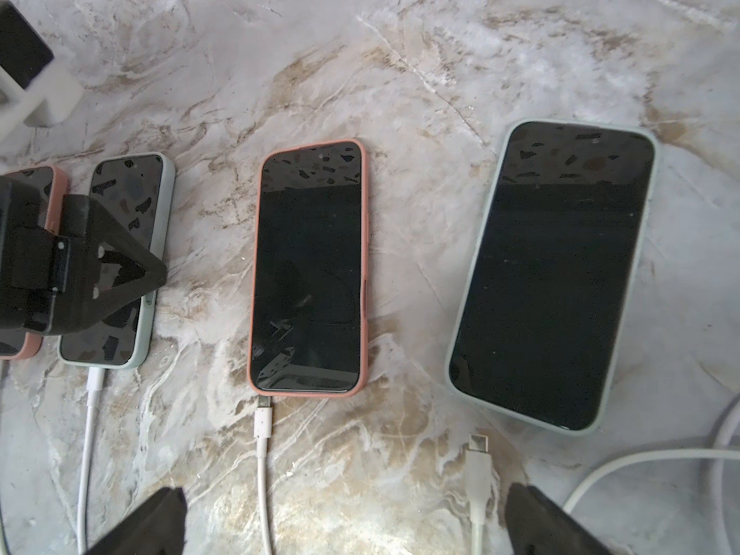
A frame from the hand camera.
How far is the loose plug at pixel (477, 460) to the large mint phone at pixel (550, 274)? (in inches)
Roughly 3.7 in.

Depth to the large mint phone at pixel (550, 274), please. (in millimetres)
Estimated at 177 mm.

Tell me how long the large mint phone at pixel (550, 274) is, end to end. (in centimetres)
Around 14.8 cm long.

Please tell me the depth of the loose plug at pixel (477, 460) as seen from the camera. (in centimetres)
Somewhere near 15.5 cm.

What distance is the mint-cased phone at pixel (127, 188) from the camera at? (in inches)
Looks like 10.2 in.

